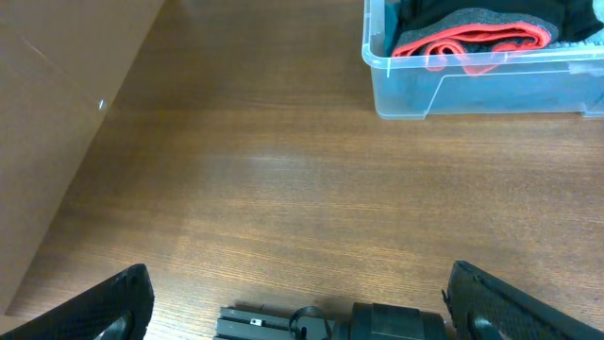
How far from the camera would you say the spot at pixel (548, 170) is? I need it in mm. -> 393 millimeters
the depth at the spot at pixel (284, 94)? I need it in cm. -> 53.9 centimeters
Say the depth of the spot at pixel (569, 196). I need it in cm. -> 37.3 centimeters
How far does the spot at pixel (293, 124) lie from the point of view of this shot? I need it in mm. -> 506 millimeters
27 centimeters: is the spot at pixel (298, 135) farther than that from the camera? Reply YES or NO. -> YES
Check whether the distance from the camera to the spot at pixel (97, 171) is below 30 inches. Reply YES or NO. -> YES
